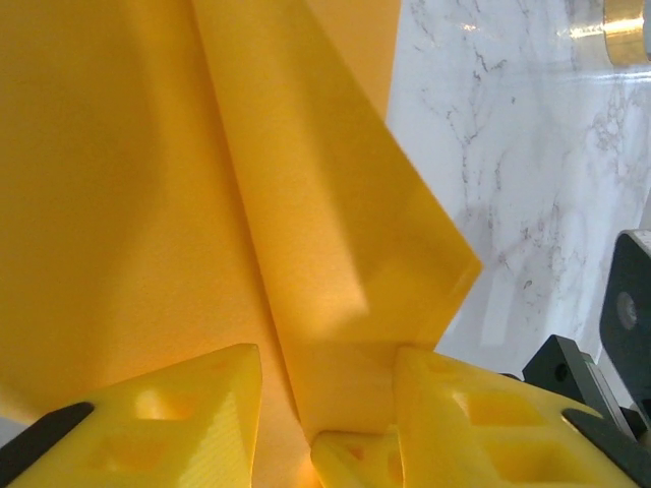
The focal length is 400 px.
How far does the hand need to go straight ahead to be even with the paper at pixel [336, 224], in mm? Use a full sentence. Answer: Projected onto the approach axis, the distance from the fingertips to the paper at pixel [336, 224] comes to 11 mm.
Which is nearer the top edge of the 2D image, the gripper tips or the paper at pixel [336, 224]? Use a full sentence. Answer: The paper at pixel [336, 224] is nearer the top of the 2D image than the gripper tips.
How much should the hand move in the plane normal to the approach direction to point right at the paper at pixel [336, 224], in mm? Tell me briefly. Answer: Go 2 mm to the right and 32 mm up.
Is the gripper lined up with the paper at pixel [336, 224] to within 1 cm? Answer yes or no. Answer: No
